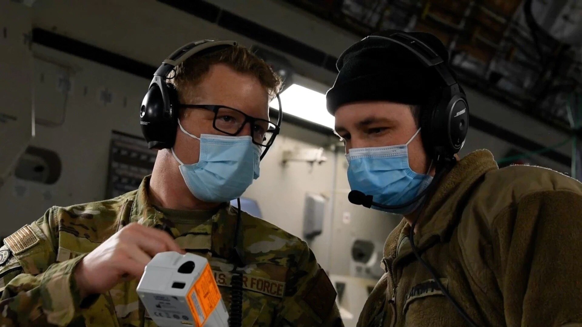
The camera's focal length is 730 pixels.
What length does the bose headset ear cup at (158,116) have? ~10.6 centimeters.
What's the camera depth reading for the black eyeglasses? ~107.3 centimeters.
What does the black eyeglasses measure lengthwise? ~14.6 centimeters.
